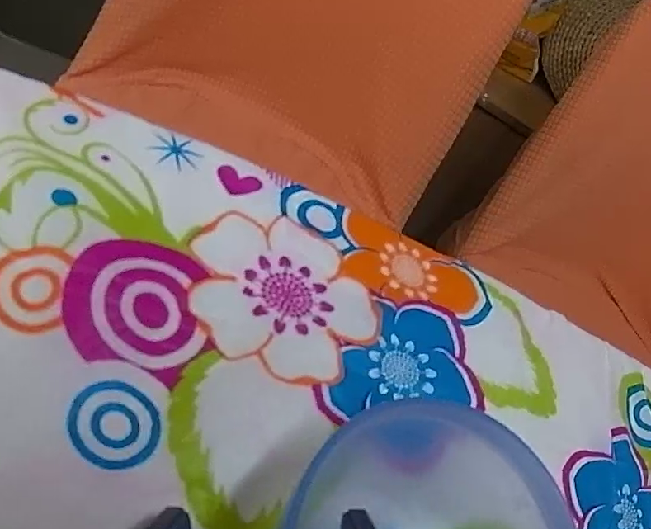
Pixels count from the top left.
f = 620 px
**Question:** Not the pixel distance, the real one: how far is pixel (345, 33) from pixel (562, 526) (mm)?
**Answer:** 522mm.

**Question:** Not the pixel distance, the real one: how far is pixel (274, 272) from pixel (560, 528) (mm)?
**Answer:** 128mm.

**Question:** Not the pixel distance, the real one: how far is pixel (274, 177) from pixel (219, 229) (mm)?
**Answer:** 39mm.

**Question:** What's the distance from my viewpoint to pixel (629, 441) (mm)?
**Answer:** 270mm.

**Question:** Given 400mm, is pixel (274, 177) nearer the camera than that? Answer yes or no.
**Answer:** Yes.

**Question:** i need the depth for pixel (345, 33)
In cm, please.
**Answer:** 58.0cm.

